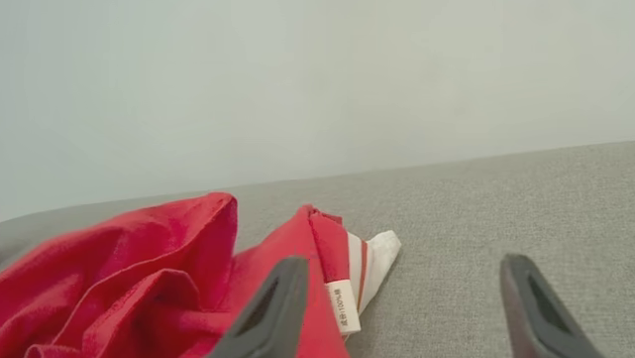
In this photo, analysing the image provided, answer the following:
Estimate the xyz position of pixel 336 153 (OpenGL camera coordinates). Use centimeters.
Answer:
(2.4, 3.0, -59.8)

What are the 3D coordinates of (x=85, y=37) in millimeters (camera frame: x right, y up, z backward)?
(-264, 161, -660)

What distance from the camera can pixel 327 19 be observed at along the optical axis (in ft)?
1.770

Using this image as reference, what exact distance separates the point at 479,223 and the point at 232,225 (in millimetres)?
141

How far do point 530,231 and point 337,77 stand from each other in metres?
0.349

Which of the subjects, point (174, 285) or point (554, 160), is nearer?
point (174, 285)

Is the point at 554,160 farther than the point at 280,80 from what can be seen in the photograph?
No

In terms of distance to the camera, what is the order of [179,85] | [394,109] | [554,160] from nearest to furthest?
[554,160], [394,109], [179,85]

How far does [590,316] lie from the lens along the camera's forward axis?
18.5 centimetres

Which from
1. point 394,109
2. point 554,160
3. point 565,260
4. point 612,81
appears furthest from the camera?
point 394,109

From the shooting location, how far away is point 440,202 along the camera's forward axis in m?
0.318

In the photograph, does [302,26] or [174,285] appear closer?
[174,285]

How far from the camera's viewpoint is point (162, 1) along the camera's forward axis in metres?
0.602

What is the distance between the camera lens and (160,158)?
69.6cm

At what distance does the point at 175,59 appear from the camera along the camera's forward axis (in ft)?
2.053

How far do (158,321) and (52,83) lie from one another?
1.899 ft

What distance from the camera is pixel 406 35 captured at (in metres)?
0.514

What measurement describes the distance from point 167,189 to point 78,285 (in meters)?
0.480

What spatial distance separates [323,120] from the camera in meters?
0.588

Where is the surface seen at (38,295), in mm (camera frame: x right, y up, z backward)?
(-122, -52, -235)

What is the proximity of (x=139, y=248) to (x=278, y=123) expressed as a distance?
367 mm

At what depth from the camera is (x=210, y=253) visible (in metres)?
0.261

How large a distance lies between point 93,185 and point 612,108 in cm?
68.1
